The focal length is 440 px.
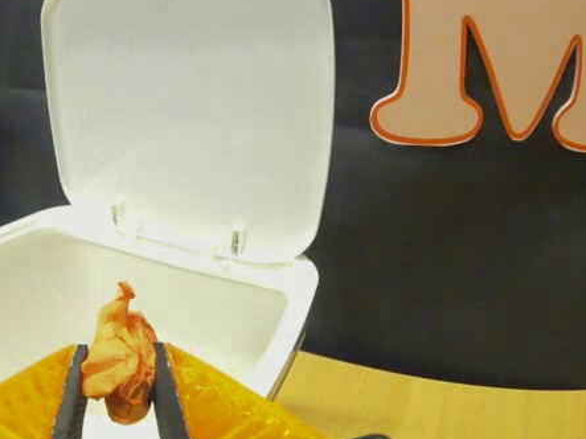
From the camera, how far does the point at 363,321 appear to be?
1.849 ft

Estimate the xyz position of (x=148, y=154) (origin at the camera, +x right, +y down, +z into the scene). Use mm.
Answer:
(-95, -50, 276)

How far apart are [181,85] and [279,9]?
0.081 m

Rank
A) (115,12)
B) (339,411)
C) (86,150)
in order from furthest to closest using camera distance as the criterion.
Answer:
(339,411) > (86,150) > (115,12)

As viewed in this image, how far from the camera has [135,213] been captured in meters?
0.300

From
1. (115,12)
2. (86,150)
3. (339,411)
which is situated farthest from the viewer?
(339,411)

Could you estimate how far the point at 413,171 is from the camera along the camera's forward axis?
477mm

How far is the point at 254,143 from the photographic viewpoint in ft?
0.833

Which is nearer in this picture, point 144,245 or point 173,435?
point 173,435

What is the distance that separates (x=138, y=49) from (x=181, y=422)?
9.58 inches

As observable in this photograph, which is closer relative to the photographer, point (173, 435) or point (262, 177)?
point (173, 435)

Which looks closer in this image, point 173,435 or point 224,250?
point 173,435

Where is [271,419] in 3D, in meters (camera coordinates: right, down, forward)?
(0.000, 0.057, 0.101)

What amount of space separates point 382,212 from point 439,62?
197 millimetres

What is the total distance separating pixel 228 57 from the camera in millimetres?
234

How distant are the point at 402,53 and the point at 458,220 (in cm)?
21.0

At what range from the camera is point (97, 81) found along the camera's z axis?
0.263 m

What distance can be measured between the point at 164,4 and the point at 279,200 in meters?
0.151

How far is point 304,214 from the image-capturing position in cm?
26.5

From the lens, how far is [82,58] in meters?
0.257

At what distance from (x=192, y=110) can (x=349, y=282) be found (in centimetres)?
36.3

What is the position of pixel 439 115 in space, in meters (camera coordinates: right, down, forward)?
(0.168, -0.118, 0.445)

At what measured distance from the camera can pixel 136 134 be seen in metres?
0.272
